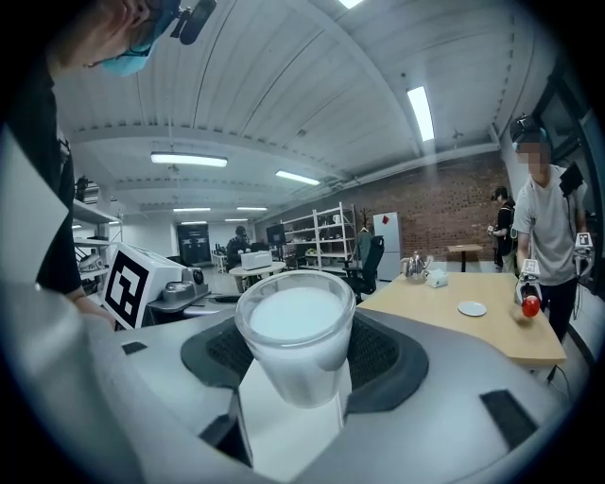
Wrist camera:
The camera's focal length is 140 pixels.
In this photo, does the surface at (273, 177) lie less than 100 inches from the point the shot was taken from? nope
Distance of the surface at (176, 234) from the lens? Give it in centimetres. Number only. 504.0
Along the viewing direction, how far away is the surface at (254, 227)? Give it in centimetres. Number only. 603.3
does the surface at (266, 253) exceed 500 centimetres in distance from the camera nope
